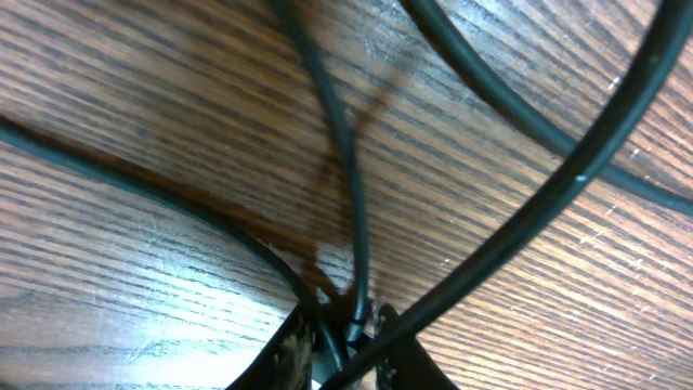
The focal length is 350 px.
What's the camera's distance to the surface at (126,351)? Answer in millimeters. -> 93 millimeters
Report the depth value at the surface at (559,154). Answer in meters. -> 0.082 meters
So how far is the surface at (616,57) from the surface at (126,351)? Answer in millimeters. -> 137 millimeters
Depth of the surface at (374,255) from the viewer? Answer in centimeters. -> 8.9 centimeters
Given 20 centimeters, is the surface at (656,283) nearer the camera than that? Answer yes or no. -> yes
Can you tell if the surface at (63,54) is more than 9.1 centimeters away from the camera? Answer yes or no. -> no
